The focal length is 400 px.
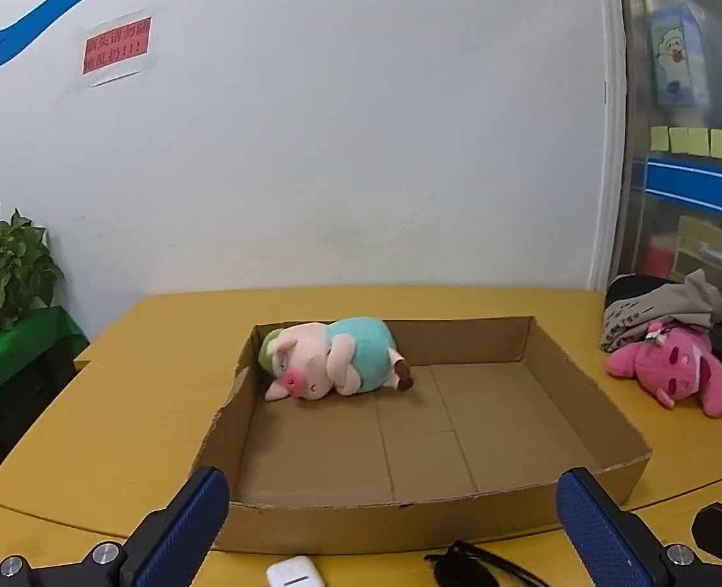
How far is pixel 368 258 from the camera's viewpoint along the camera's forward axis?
104.3 cm

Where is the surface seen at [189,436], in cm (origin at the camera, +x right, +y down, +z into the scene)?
(-22.5, 17.6, 45.3)

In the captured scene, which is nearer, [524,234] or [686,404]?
[686,404]

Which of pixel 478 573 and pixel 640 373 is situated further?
pixel 640 373

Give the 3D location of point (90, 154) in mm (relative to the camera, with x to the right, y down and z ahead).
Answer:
(-836, -460, 965)

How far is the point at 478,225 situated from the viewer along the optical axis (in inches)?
40.12

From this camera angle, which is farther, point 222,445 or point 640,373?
point 640,373

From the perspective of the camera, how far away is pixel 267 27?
85.1 centimetres

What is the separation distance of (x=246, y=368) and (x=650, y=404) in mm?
642

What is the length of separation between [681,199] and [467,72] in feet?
2.260

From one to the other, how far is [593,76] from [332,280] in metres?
0.981

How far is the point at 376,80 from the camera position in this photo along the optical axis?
0.893m

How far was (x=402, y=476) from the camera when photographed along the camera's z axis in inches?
16.14

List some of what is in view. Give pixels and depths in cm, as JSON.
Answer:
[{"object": "cardboard box", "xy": [605, 412], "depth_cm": 40.6}]

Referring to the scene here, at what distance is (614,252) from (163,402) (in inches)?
49.44

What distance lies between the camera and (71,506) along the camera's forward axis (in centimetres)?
31.1

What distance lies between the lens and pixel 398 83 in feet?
2.939

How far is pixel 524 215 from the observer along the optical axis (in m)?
1.020
